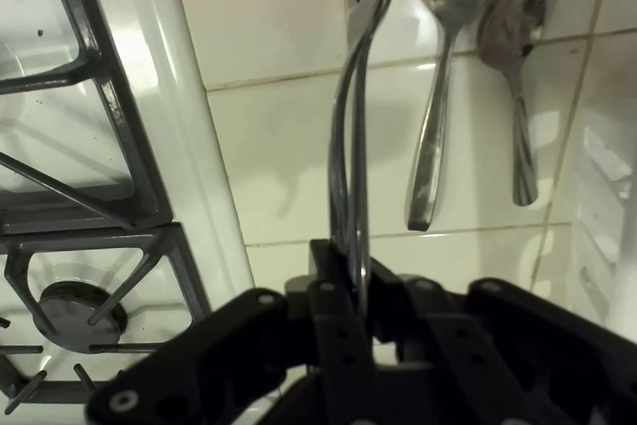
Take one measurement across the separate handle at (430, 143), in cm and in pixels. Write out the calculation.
Real size ≈ 11.8 cm
Edge pixels: (417, 230), (447, 33)
Size in pixels = √((447 − 417)² + (230 − 33)²) = 199 px
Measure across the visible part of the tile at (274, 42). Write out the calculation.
Real size ≈ 7.9 cm
Edge pixels: (194, 44), (345, 41)
Size in pixels = √((345 − 194)² + (44 − 41)²) = 151 px
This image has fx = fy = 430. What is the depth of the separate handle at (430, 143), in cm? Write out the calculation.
Depth = focal length × real size / size in pixels = 430 × 11.8 / 199 = 25.5 cm
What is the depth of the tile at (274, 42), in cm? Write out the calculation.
Depth = focal length × real size / size in pixels = 430 × 7.9 / 151 = 22.5 cm
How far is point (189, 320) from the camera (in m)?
0.394
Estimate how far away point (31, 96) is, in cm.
29.5
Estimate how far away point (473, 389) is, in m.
0.078
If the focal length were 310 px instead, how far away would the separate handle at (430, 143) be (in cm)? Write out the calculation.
Depth = focal length × real size / size in pixels = 310 × 11.8 / 199 = 18.4 cm
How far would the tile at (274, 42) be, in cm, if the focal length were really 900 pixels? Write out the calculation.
Depth = focal length × real size / size in pixels = 900 × 7.9 / 151 = 47.1 cm
